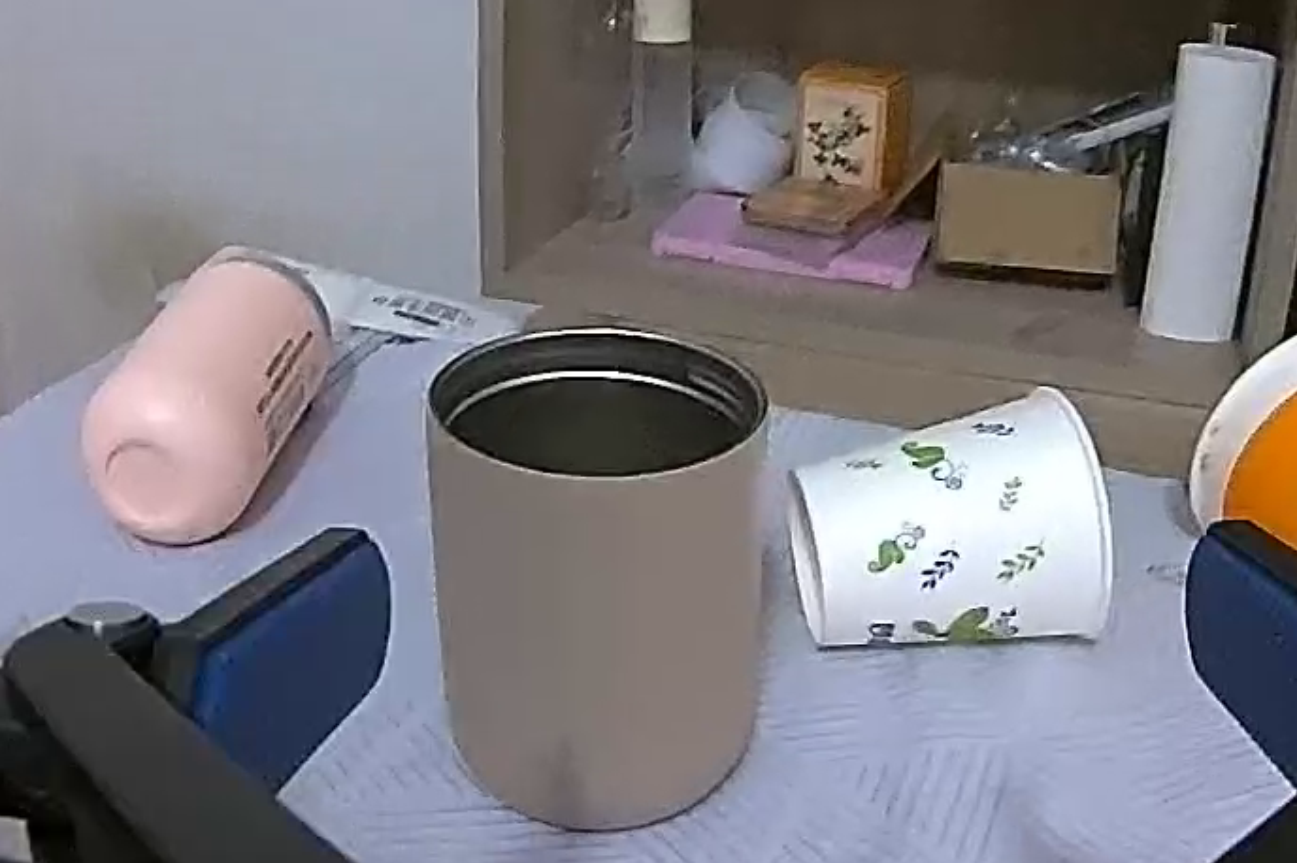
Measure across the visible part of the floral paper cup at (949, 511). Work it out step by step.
Actual size ≈ 6.4 cm
Edge pixels: (946, 422), (954, 644)
Apparent size = √((954 − 946)² + (644 − 422)²) = 222 px
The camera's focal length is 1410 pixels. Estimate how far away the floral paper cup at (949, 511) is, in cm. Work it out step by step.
Distance from the camera = focal length × actual size / apparent size = 1410 × 6.4 / 222 = 40.6 cm
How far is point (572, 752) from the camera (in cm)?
30.6
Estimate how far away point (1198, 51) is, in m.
0.81
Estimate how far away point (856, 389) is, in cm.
82.9
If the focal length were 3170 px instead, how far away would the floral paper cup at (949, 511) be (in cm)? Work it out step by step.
Distance from the camera = focal length × actual size / apparent size = 3170 × 6.4 / 222 = 91.4 cm
